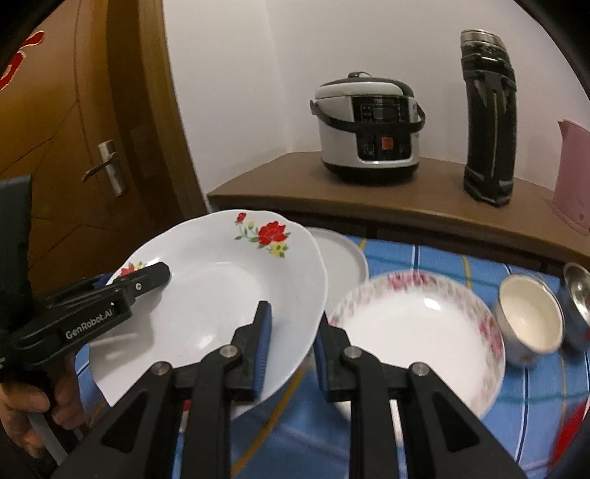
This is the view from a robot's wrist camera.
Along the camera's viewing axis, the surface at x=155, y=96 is 31 centimetres out.
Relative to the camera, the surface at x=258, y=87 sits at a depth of 55 centimetres.
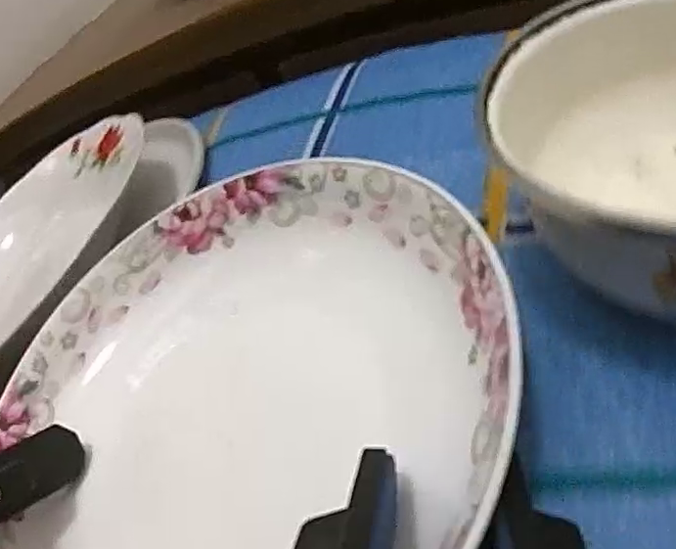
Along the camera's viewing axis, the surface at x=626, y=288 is 11 centimetres out.
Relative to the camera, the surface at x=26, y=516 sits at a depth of 16 centimetres.
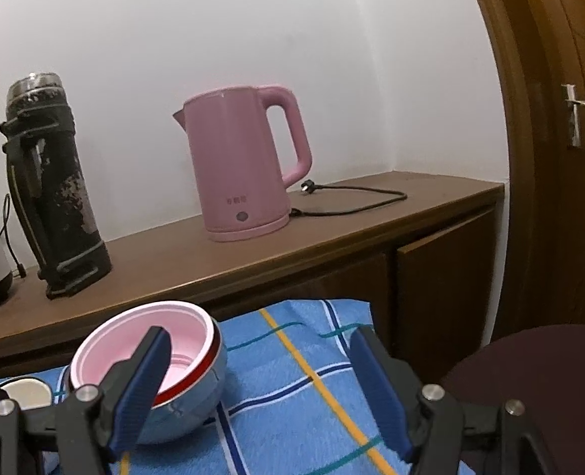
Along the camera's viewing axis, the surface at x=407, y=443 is 6 centimetres out.
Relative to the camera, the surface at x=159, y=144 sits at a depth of 64 centimetres.
